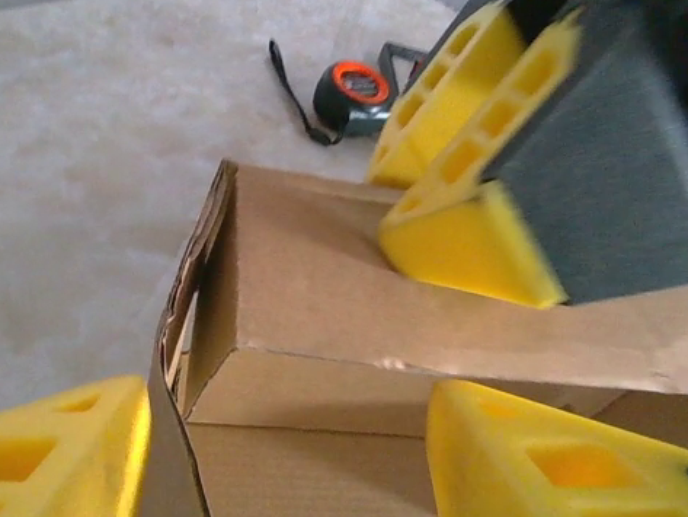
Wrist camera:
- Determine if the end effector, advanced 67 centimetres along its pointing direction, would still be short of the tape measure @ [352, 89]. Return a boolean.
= False
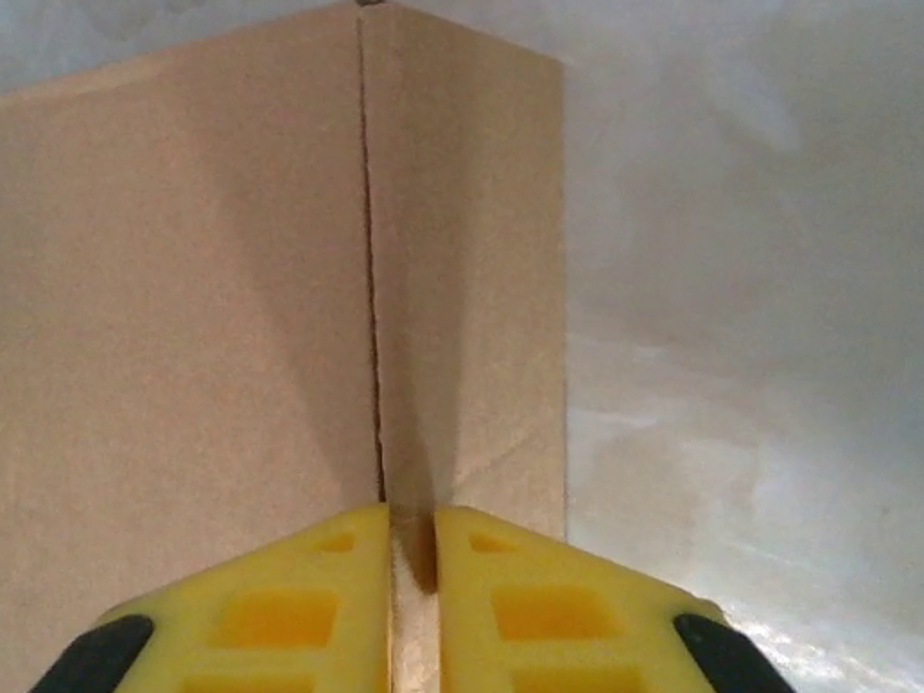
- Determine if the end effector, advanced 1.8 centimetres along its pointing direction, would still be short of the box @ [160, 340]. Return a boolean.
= True
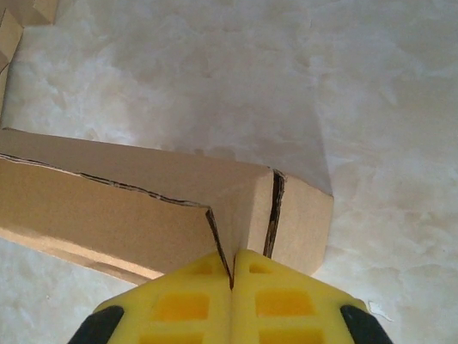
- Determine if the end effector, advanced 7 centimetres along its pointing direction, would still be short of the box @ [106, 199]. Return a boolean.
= False
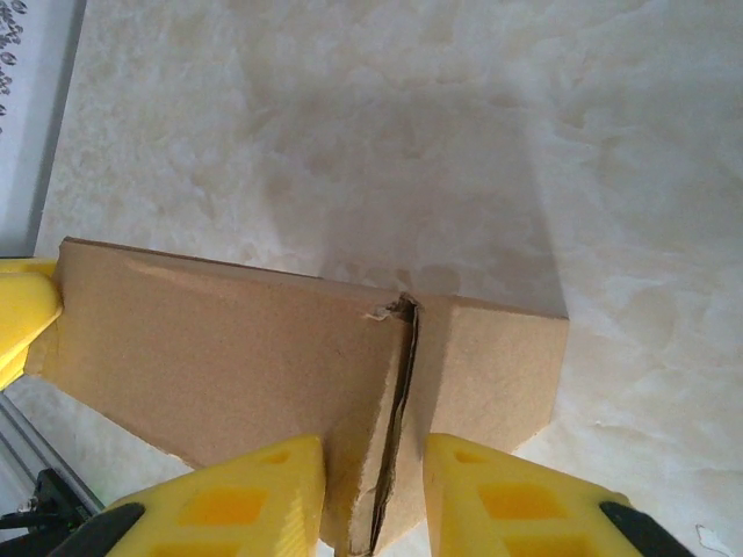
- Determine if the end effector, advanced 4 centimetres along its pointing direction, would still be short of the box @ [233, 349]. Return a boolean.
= False
